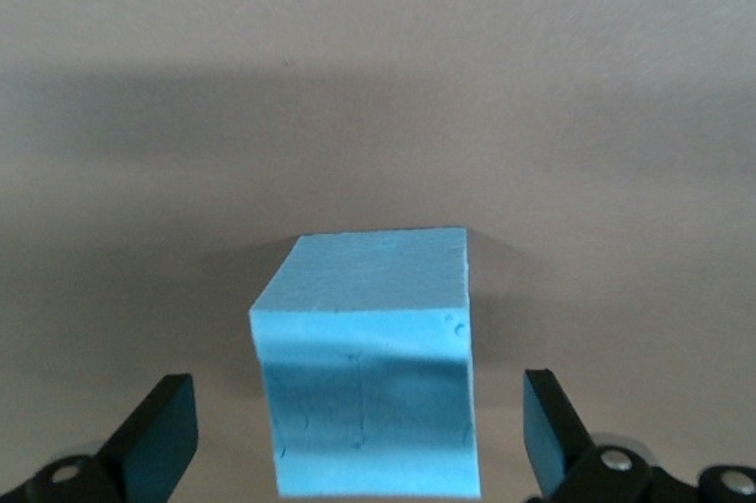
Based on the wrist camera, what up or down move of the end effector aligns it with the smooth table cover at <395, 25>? 10.8 cm up.
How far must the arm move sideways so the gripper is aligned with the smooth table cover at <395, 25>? 1.0 cm to the right.
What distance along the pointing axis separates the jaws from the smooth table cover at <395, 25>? About 2.8 cm.
